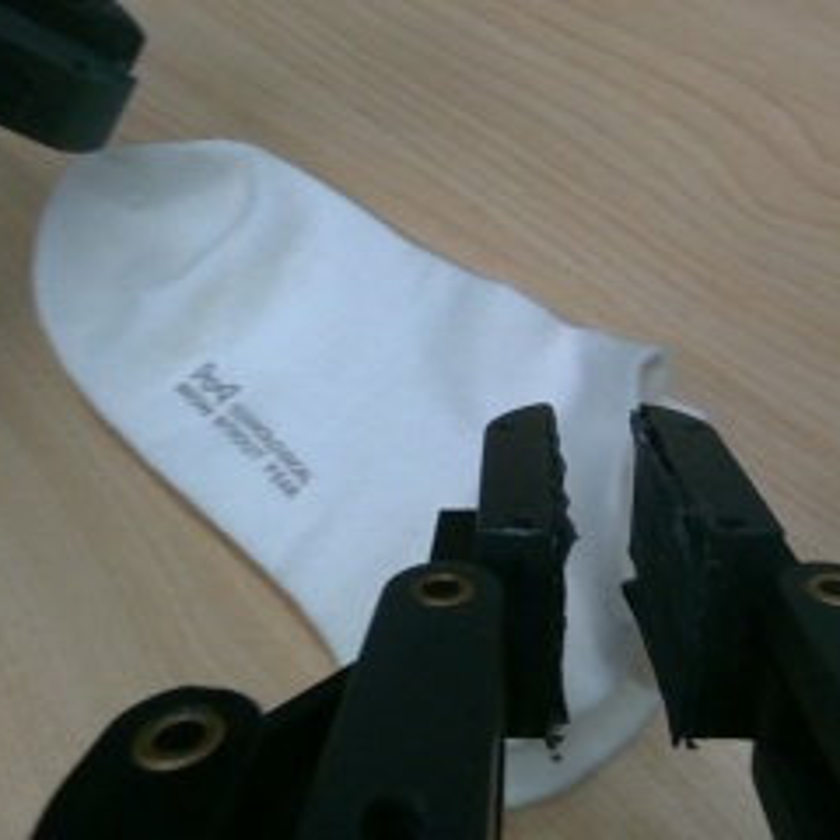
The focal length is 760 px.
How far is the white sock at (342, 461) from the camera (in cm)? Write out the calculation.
Real size ≈ 8.5 cm
Opposite edges: (258, 561), (494, 284)
Apparent size = sqrt((494 - 258)^2 + (561 - 284)^2) = 364 px
Distance from the camera = focal length * real size / apparent size = 760 * 8.5 / 364 = 17.7 cm
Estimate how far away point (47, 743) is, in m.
0.150
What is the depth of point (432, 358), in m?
0.180
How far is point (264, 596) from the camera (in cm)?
16.1
